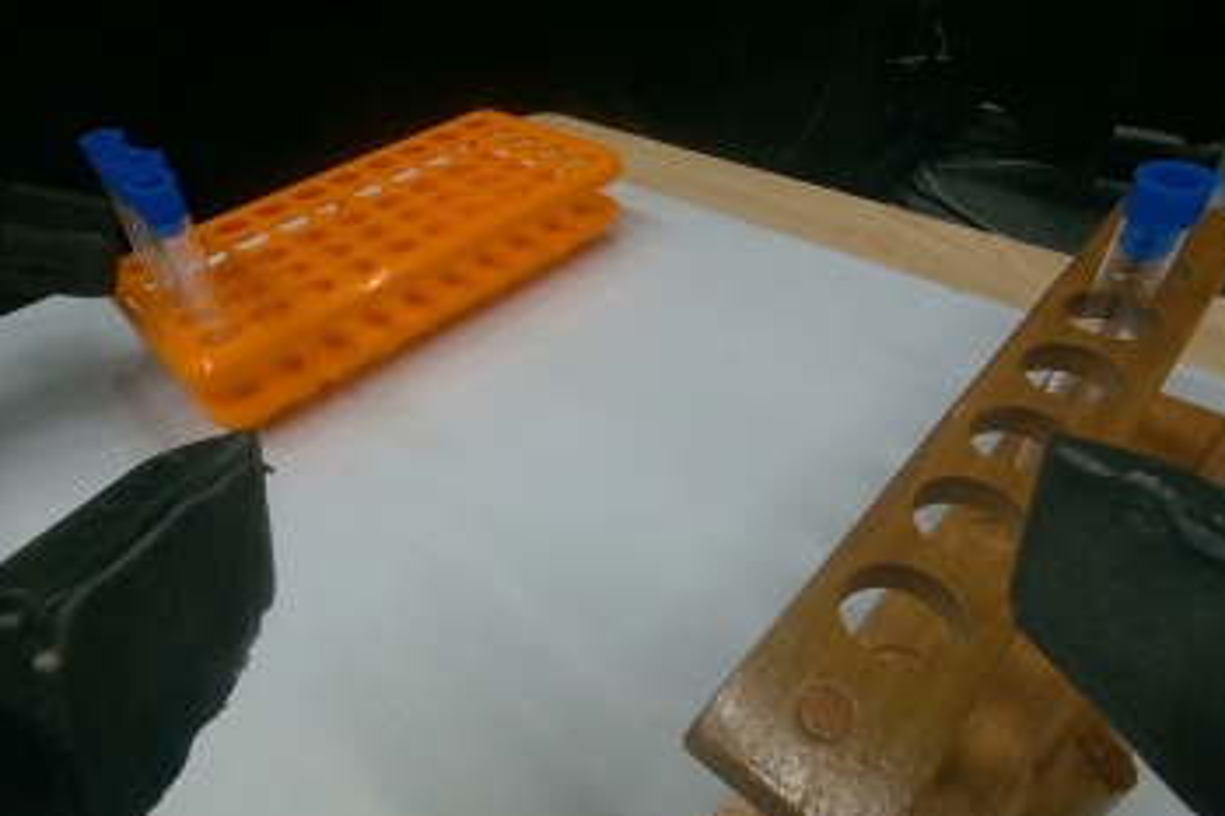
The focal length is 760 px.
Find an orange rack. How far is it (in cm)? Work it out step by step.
Pixel: (369, 253)
Edge pixels: (159, 356), (607, 150)
Span in pixels = √((607 − 159)² + (356 − 150)²) = 493 px
Real span ≈ 24.1 cm
Distance = focal length × real span / span in pixels = 760 × 24.1 / 493 = 37.2 cm
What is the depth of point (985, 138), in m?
1.852
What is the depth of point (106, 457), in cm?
33.3
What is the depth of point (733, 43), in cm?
139.8
